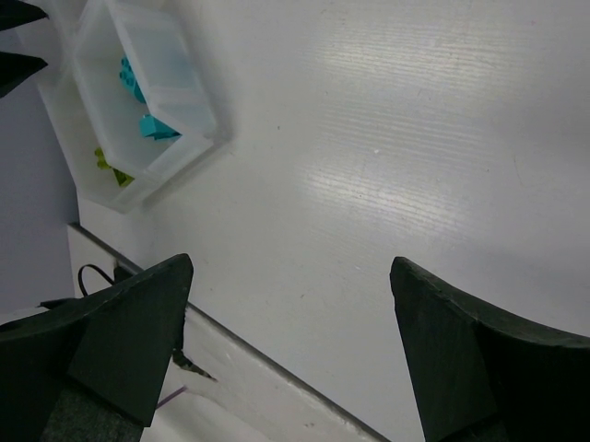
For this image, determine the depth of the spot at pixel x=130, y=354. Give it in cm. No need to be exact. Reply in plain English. The range from the camera to the spot at pixel x=130, y=354 is 10 cm.
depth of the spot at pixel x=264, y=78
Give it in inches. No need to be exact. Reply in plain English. The estimated depth of the spot at pixel x=264, y=78 from the camera is 14 in.
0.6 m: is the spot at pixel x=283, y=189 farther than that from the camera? No
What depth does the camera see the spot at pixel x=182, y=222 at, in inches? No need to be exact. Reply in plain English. From the lens, the spot at pixel x=182, y=222 is about 20 in away.
